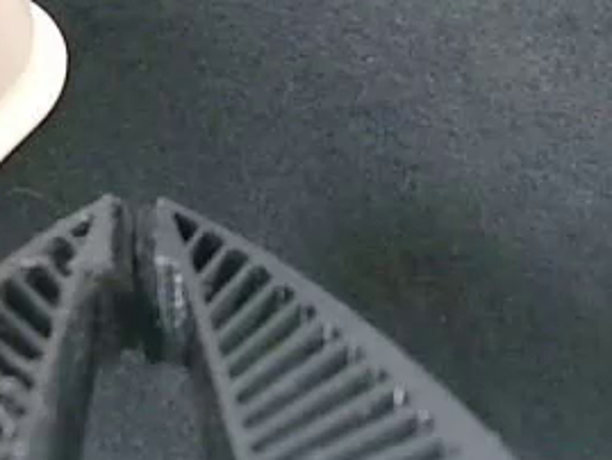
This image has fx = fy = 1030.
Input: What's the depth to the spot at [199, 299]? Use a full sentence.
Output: The spot at [199, 299] lies at roughly 0.116m from the camera.
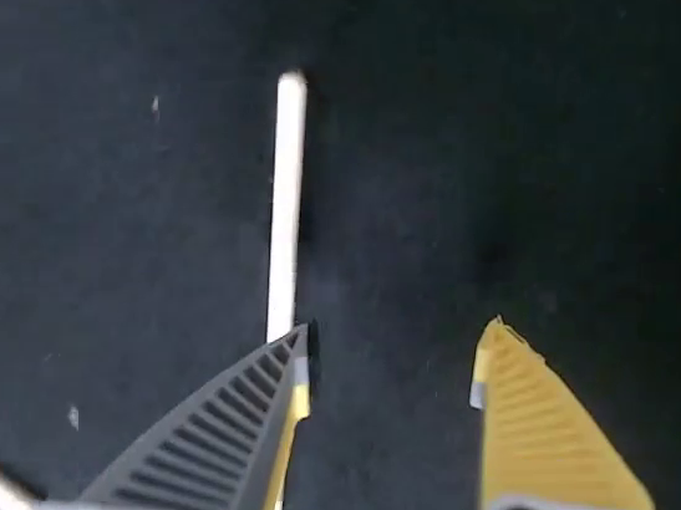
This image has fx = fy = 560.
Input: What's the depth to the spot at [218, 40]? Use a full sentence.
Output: The spot at [218, 40] lies at roughly 0.119m from the camera.
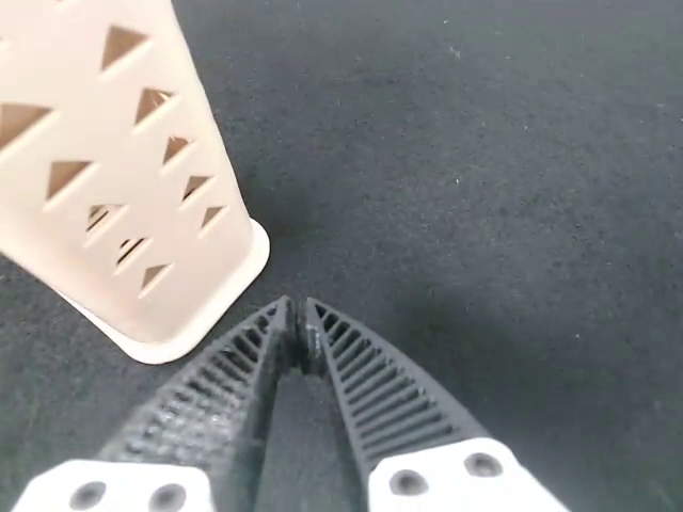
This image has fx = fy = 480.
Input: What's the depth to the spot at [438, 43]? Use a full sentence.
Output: The spot at [438, 43] lies at roughly 0.253m from the camera.
